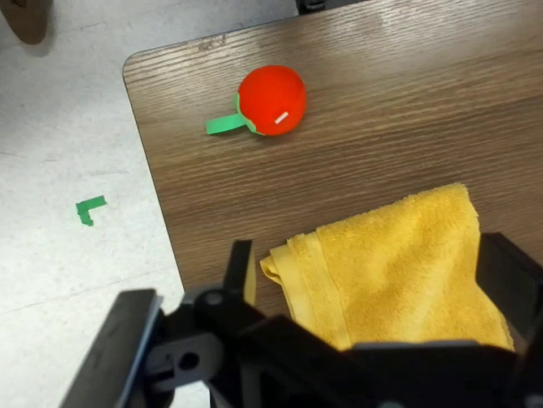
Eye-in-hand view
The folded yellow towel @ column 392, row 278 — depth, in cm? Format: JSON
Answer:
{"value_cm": 33.6}
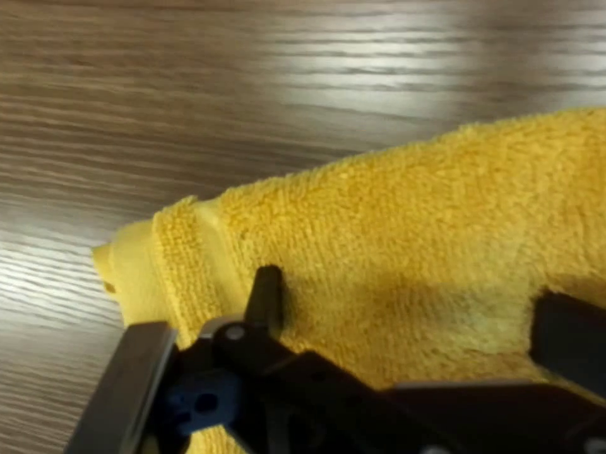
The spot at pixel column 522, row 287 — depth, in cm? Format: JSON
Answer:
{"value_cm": 13.5}
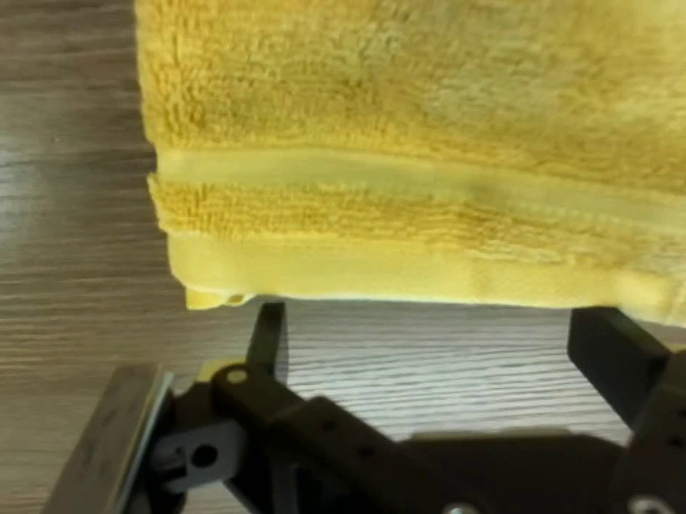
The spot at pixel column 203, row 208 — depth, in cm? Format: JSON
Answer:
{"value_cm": 13.5}
